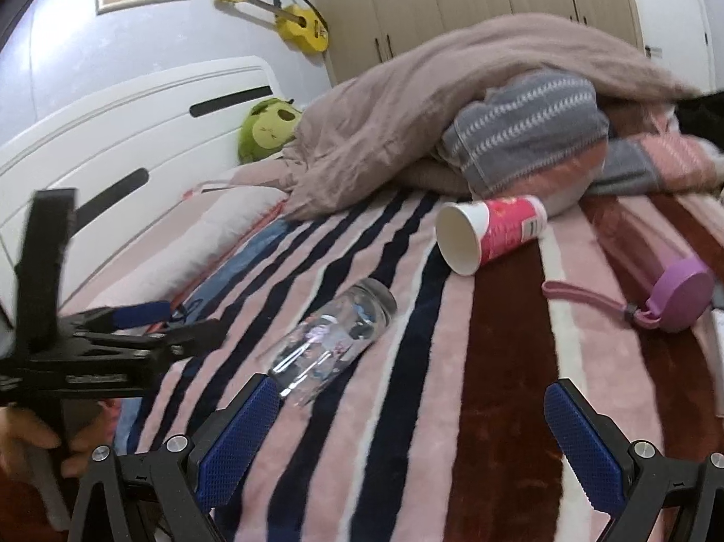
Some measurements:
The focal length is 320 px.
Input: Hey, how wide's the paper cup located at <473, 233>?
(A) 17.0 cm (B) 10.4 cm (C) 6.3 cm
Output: C
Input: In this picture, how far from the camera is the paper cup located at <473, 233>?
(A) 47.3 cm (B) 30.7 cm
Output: B
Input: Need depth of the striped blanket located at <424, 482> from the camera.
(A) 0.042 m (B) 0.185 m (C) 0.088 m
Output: B
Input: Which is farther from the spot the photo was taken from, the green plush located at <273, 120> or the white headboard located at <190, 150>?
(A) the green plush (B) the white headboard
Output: A
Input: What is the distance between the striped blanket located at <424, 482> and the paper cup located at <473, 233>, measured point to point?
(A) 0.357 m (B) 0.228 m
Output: B
